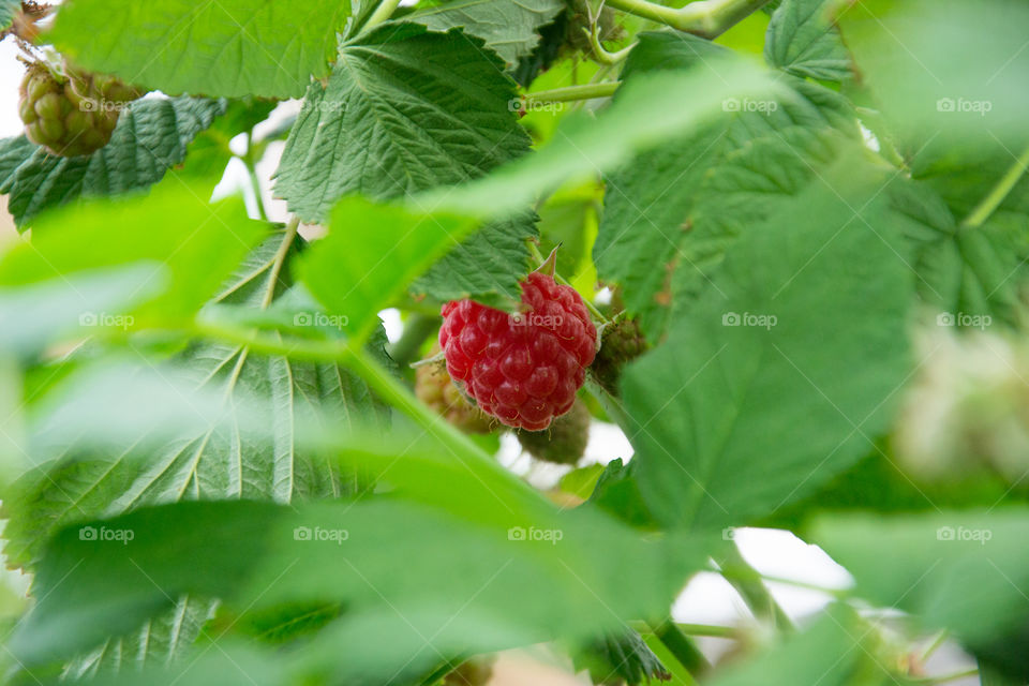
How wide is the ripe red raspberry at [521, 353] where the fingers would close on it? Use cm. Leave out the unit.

2

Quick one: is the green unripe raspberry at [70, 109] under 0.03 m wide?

yes

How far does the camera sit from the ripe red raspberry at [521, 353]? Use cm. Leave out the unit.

19

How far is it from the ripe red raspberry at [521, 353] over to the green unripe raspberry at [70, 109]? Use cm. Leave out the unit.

7

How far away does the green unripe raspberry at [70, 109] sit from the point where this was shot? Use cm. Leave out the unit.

19

